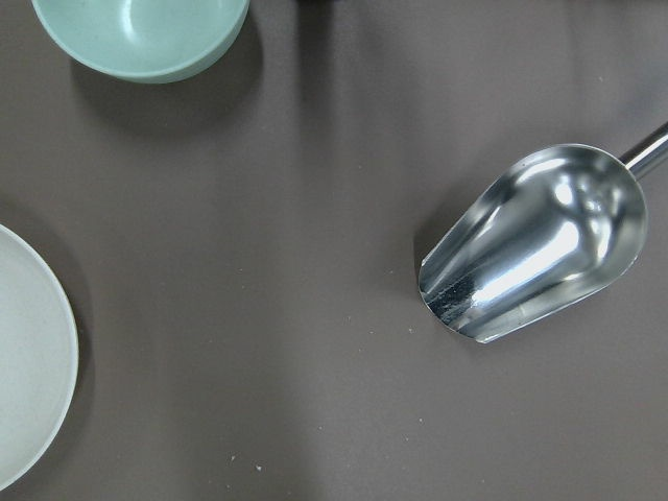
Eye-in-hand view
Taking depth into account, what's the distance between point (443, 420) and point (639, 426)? 14.0 cm
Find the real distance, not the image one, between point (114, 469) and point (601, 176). 38.3 cm
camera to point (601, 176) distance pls 30.8 cm
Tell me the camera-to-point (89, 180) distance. 34.1 cm
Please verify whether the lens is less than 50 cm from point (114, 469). Yes
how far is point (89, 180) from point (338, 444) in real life 25.6 cm
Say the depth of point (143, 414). 33.9 cm
